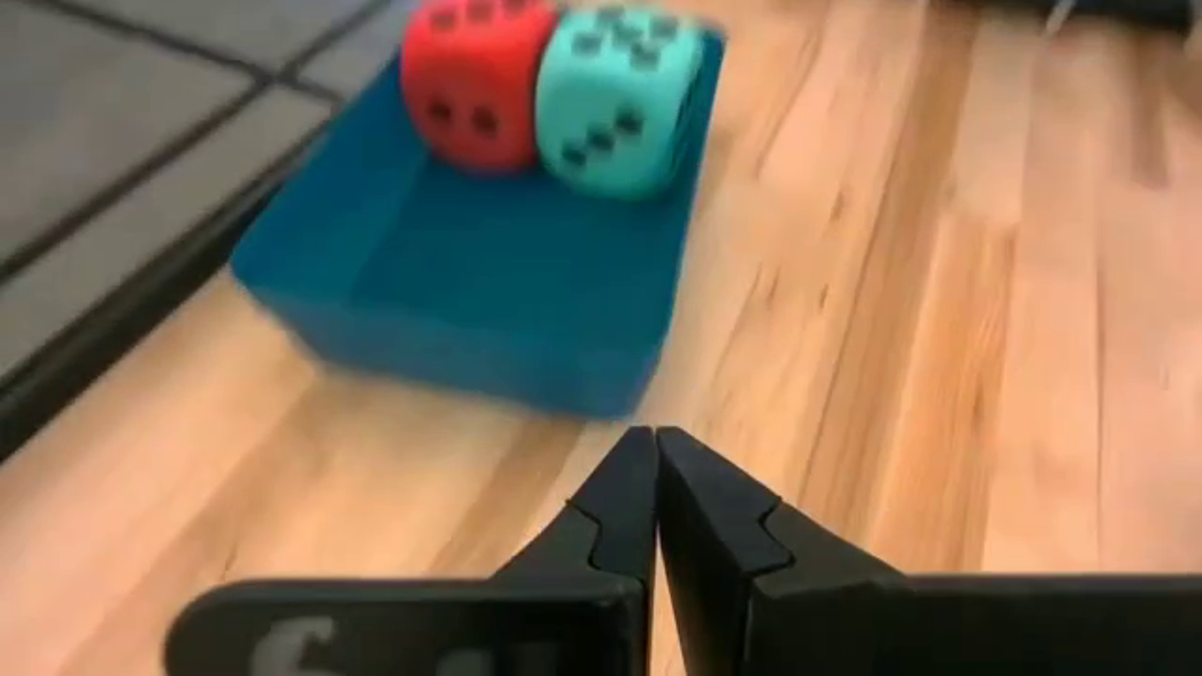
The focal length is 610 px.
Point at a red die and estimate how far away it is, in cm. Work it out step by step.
Position in the image: (479, 81)
Edges: (400, 68), (532, 89)
Apparent size = sqrt((532 - 400)^2 + (89 - 68)^2) = 134 px
Physical size: about 7.5 cm
Depth = focal length * physical size / apparent size = 610 * 7.5 / 134 = 34.1 cm
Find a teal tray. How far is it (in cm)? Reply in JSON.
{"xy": [472, 282], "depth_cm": 33.3}
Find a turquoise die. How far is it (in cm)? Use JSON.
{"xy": [618, 98], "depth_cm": 31.8}
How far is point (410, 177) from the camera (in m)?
0.37
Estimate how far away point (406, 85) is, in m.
0.35
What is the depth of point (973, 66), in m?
0.47
